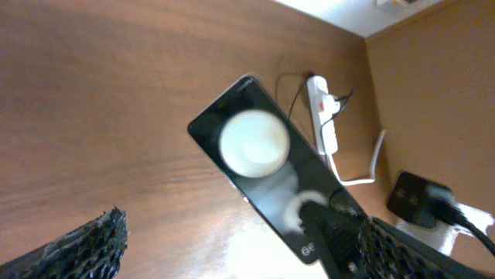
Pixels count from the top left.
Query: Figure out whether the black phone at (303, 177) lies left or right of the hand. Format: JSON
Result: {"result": "right"}
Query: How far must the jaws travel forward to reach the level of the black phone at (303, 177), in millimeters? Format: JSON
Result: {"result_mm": 101}
